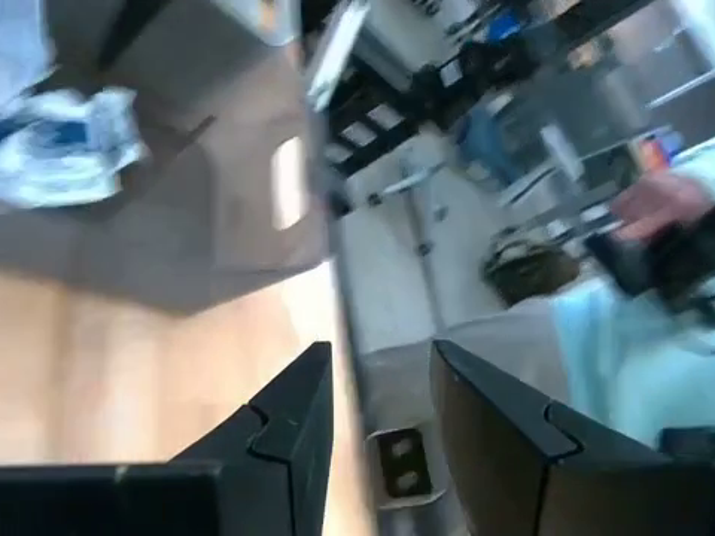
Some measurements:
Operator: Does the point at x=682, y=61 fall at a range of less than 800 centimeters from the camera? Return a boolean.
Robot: True
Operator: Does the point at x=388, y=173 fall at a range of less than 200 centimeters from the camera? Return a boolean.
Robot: False
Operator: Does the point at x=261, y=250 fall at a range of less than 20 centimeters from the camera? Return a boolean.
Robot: False
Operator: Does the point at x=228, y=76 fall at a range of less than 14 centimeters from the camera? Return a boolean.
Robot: False
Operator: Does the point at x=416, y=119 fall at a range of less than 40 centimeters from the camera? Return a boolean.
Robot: False
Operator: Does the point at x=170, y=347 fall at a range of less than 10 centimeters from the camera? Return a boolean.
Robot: False
